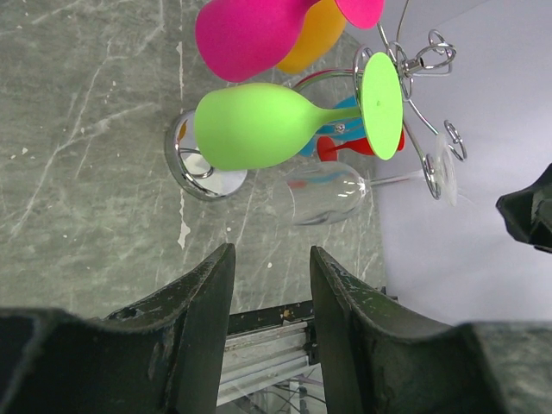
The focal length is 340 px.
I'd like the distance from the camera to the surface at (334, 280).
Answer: 10.2 cm
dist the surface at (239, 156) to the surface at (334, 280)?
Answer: 20.6 cm
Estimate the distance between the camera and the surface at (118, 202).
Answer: 42.5 cm
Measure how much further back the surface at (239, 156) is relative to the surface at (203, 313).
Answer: 20.7 cm
